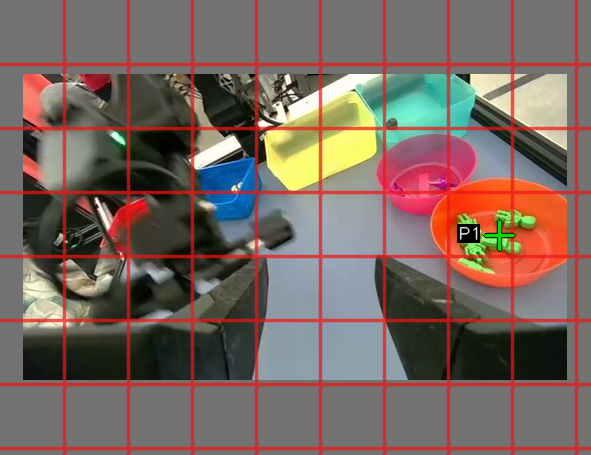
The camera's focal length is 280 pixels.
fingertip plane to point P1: 17 cm.
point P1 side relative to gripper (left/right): Right.
